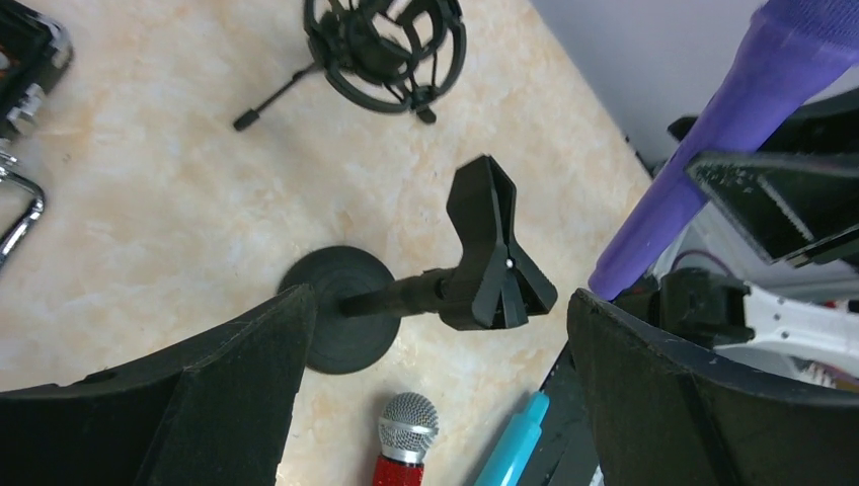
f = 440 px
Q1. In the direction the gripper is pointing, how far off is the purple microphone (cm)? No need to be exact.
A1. 10

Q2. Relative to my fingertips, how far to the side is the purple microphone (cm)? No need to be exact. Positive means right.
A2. 16

